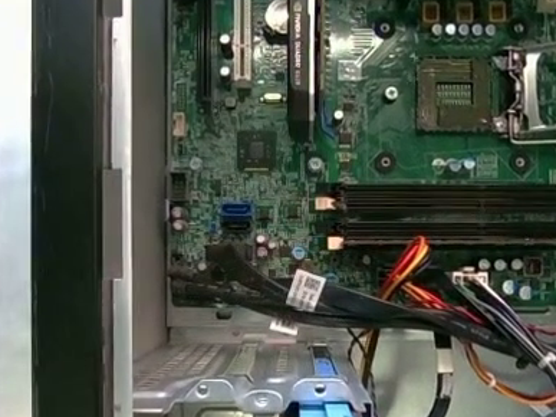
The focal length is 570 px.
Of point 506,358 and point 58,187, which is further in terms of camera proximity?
point 506,358

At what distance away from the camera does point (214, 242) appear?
315 mm

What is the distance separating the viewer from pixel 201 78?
32.1 centimetres

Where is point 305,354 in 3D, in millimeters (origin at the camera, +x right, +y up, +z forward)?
(13, -67, 258)

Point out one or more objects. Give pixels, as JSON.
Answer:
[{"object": "low silver perforated cage", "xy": [213, 380]}]

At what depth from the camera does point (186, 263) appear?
31.1 cm

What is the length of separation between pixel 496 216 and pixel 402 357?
95 millimetres

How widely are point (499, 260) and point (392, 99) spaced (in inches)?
4.14

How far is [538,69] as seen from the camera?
319mm

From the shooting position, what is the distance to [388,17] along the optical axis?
1.071 ft

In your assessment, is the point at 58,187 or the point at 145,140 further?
the point at 145,140

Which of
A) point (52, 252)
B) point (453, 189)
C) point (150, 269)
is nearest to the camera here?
point (52, 252)

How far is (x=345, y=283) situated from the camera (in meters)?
0.313

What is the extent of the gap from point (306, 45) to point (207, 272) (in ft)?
0.408

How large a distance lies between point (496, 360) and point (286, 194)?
15.3 centimetres

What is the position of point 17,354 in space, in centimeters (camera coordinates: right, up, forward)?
(-15.3, -8.6, 33.0)

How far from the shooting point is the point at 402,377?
0.323 metres

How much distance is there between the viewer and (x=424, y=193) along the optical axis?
311 millimetres
